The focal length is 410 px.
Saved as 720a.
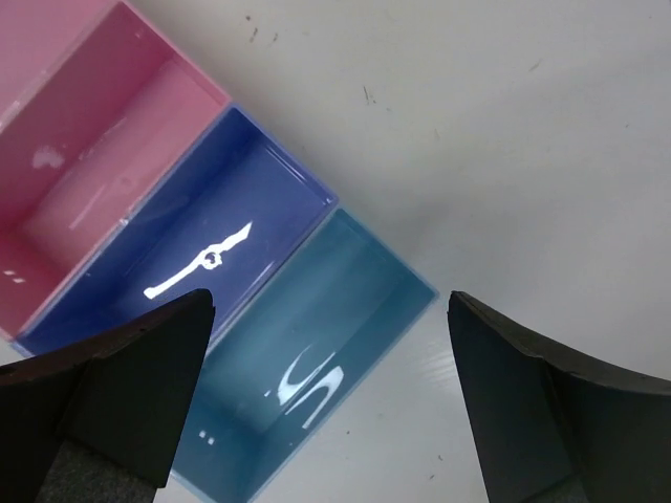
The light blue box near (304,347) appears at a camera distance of twenty-nine centimetres.
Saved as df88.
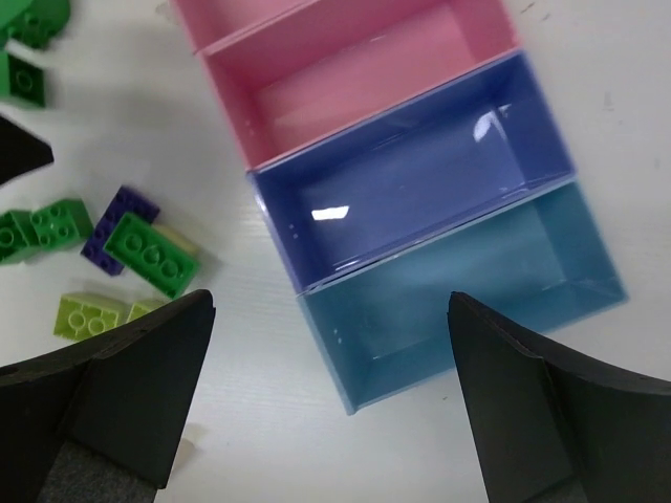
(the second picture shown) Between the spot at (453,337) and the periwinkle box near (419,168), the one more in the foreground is the spot at (453,337).
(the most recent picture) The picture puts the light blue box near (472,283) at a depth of twenty-nine centimetres.
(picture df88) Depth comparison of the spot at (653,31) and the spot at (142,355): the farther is the spot at (653,31).
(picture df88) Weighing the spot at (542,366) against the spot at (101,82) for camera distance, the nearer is the spot at (542,366).
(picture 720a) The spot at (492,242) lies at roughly thirty centimetres from the camera.
